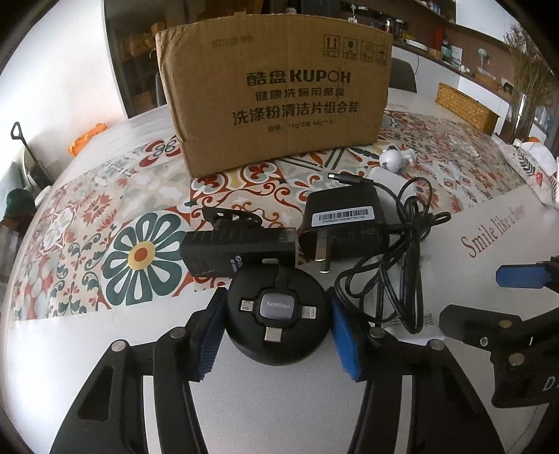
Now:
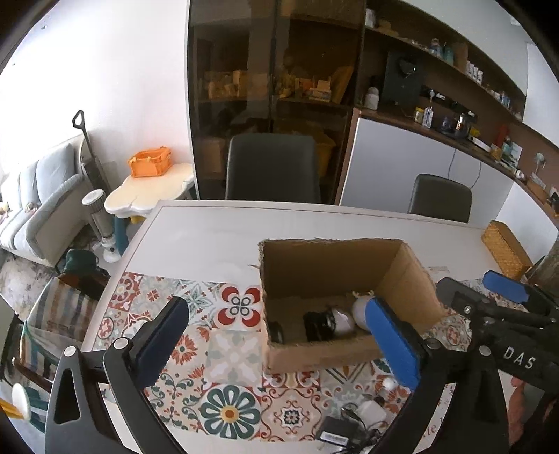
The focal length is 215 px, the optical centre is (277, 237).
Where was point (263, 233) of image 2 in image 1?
hidden
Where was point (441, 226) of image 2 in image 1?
hidden
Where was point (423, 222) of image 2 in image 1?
hidden
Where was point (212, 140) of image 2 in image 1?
[142, 93]
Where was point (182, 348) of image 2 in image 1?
[96, 207]
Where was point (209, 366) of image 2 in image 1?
[122, 207]
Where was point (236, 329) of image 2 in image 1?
[158, 163]
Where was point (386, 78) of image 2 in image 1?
[302, 0]
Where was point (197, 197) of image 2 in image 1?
hidden
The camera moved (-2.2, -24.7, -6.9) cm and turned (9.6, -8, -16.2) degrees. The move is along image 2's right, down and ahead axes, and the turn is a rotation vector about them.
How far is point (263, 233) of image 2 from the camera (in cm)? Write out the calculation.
In image 1: hidden, so can't triangulate
Estimated depth ≈ 52.8 cm
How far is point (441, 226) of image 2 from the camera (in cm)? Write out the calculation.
In image 1: hidden, so can't triangulate
Estimated depth ≈ 61.1 cm
